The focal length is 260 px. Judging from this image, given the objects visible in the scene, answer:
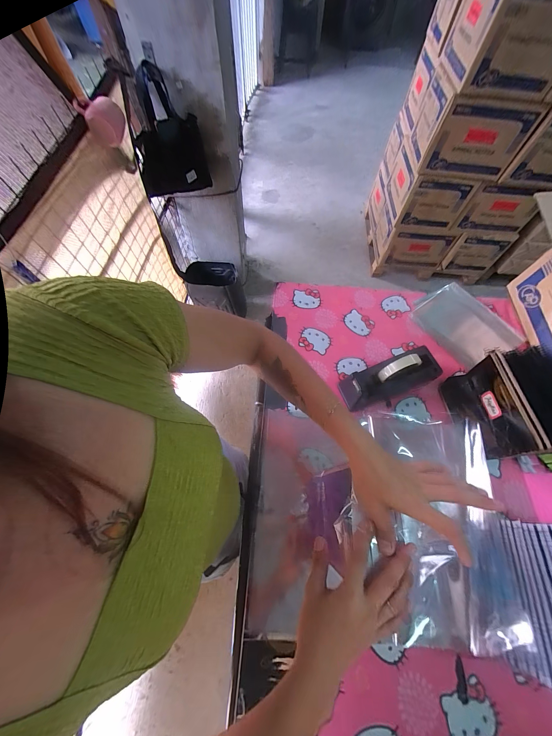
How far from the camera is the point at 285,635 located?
447 millimetres

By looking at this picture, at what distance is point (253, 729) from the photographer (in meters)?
0.26

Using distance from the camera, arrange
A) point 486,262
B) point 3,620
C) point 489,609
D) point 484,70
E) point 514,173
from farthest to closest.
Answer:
1. point 486,262
2. point 514,173
3. point 484,70
4. point 489,609
5. point 3,620

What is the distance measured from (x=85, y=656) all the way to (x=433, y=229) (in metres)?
2.25

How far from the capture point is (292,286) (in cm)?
79.9

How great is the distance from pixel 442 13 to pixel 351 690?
282.9 cm

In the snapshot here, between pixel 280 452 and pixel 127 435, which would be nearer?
pixel 127 435

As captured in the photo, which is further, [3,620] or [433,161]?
[433,161]

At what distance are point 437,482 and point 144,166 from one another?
1.43 meters

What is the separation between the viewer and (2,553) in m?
0.15

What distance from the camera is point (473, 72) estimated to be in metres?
1.13

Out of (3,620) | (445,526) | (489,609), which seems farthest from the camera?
(489,609)

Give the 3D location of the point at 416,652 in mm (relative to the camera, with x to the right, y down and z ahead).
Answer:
(239, 485, 447)

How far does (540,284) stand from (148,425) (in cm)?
100.6

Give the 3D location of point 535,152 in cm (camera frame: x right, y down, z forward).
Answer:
(133.2, -110.9, 134.9)

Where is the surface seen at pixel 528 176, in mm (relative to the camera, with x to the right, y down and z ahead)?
(1393, -1057, 1451)

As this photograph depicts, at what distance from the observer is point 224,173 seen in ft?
3.90

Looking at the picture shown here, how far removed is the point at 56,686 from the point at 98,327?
0.23 meters

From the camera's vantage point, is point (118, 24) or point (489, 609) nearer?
point (489, 609)

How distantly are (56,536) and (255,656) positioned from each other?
0.48m

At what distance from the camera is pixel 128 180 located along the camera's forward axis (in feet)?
3.12

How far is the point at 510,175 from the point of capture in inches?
57.09
